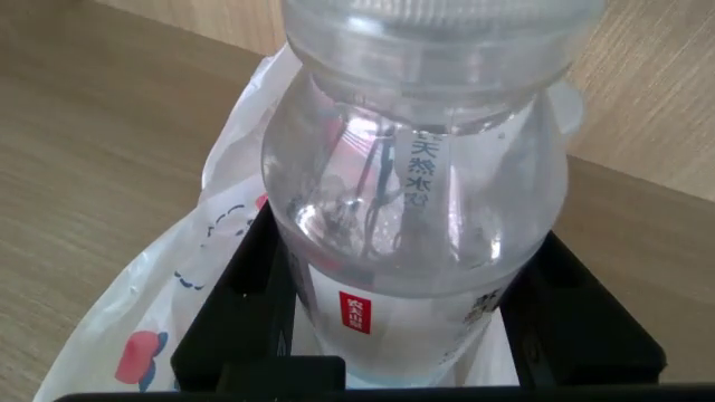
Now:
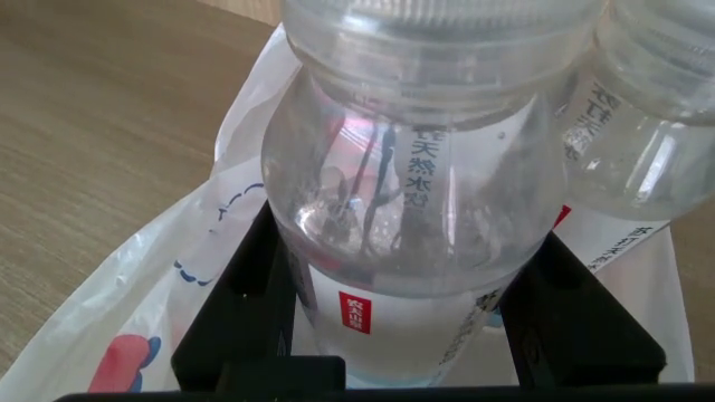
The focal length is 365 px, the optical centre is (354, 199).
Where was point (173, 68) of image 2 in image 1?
[156, 94]
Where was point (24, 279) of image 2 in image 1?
[37, 292]
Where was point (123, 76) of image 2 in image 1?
[109, 103]
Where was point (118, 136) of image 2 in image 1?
[110, 160]
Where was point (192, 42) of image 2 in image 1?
[172, 69]
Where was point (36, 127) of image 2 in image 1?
[32, 155]
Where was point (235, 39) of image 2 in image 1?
[211, 64]
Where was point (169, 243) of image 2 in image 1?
[169, 258]
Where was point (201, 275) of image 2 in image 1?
[197, 281]
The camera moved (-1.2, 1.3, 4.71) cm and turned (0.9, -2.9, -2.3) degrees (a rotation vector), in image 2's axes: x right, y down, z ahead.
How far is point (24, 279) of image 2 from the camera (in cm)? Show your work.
Match in image 1: (37, 292)
Lens distortion: small
Corrected for the turn = (37, 292) rotated by (-0.9, 2.9, 2.3) degrees = (64, 282)
Disparity in x = 64 − 24 = 40 px
Pixels from centre = 64 − 354 = -290 px
Depth = (focal length × move right − pixels from centre × move ahead) / disparity = (365 × (-1.2) − (-290) × 4.71) / 40 = (-438 − (-1365.9)) / 40 = 927.9 / 40 = 23.2 cm
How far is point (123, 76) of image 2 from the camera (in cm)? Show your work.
Match in image 1: (109, 103)
Lens distortion: small
Corrected for the turn = (109, 103) rotated by (-0.9, 2.9, 2.3) degrees = (140, 103)
Disparity in y = 103 − 76 = 27 px
Pixels from centre = 103 − 199 = -96 px
Depth = (focal length × move down − pixels from centre × move ahead) / disparity = (365 × 1.3 − (-96) × 4.71) / 27 = (474.5 − (-452.16)) / 27 = 926.66 / 27 = 34.3 cm
